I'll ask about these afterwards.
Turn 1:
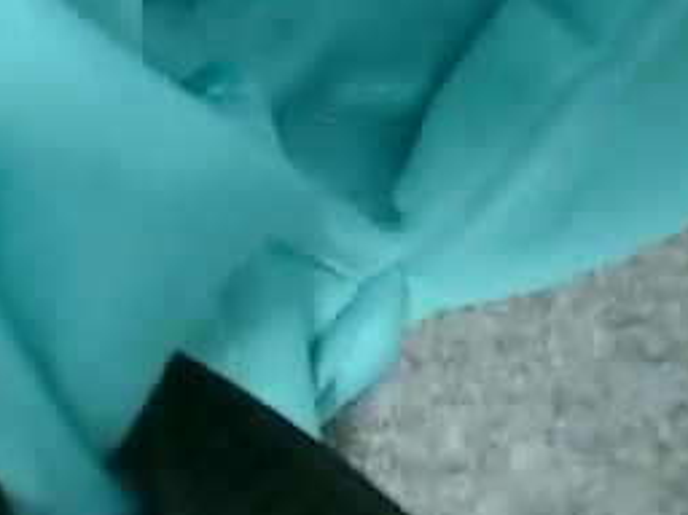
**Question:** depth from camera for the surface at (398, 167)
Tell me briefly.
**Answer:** I'd estimate 147 mm.

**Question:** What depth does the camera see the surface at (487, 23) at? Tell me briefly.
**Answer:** The camera is 144 mm from the surface at (487, 23).

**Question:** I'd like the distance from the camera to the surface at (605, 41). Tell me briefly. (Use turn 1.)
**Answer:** It's roughly 136 mm from the lens.

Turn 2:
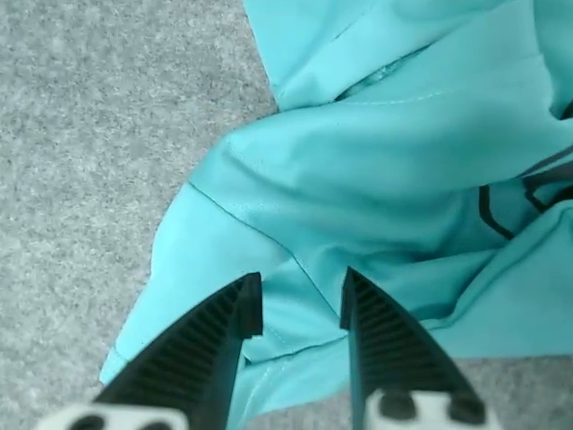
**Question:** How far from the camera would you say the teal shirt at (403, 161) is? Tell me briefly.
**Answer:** The camera is 153 mm from the teal shirt at (403, 161).

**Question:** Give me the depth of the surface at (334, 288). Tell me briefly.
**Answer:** Its depth is about 166 mm.

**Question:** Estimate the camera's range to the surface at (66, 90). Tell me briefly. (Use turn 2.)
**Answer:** I'd say 187 mm.

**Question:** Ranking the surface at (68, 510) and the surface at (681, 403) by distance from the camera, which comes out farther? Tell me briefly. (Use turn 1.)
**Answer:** My answer is the surface at (681, 403).

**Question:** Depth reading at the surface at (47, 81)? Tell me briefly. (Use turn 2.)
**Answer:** 187 mm from the camera.

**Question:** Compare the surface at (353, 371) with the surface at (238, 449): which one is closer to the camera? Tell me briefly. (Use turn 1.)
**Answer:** Pretty sure it's the surface at (238, 449).

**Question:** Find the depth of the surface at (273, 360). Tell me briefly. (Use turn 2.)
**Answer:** Somewhere near 168 mm.

